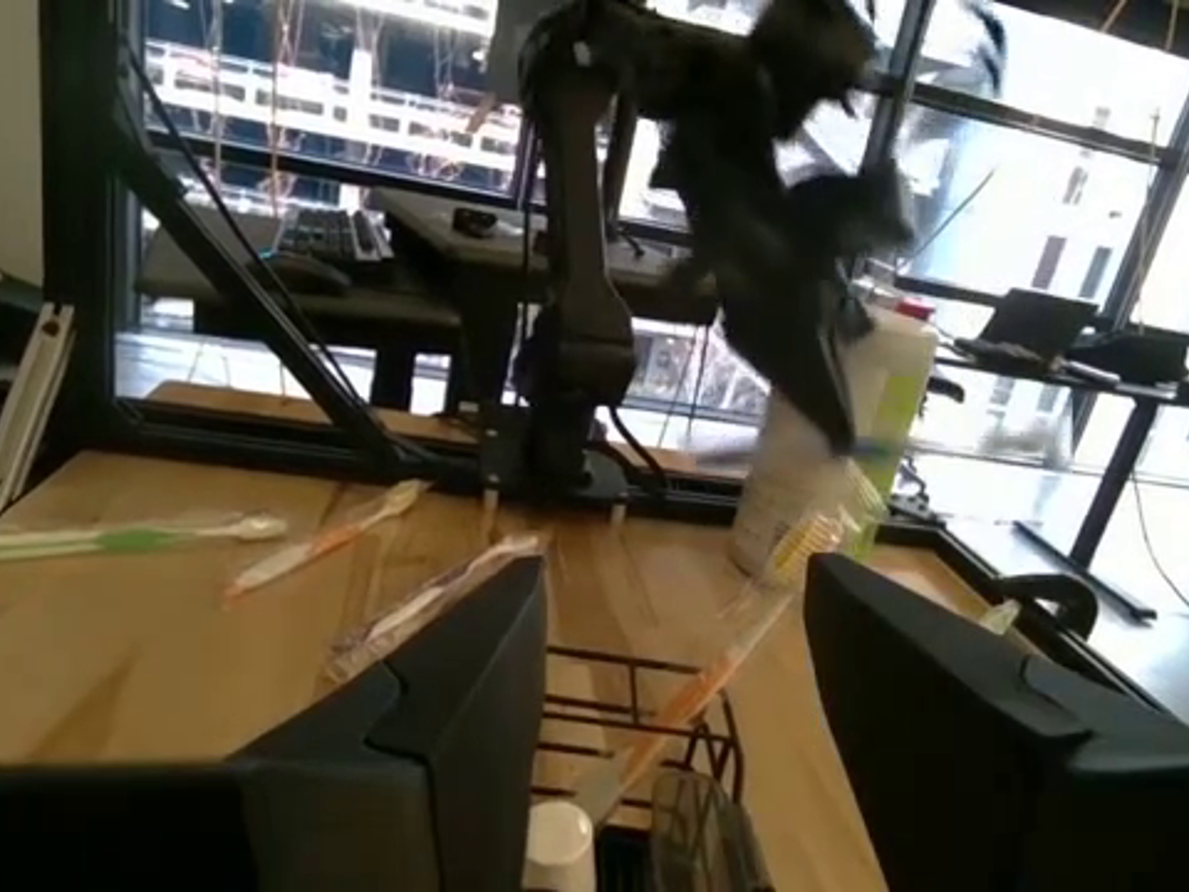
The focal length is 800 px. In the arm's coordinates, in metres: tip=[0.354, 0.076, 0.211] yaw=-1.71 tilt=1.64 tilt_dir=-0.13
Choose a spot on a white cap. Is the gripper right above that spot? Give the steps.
White cap: pixel (561, 838)
Spot straight below the gripper: below the image
Error right in the image ≈ -0.006 m
Error up in the image ≈ 0.078 m
Image right, in the arm's axes = (cos(yaw), sin(yaw)) = (cos(-1.71), sin(-1.71)) = (-0.139, -0.990)
Image up, in the arm's axes = (-sin(yaw), cos(yaw)) = (0.990, -0.139)
Move = error right * image right + error up * image up = -0.006 * (-0.139, -0.990) + 0.078 * (0.990, -0.139) = (0.078, -0.005) m
New position = tip + move = (0.354, 0.076) + (0.078, -0.005) = (0.432, 0.071) m
Length of the move = sqrt(0.078^2 + (-0.005)^2) = 0.078 m
Lined up (within 0.02 m)? 0.078 >= 0.02, so no
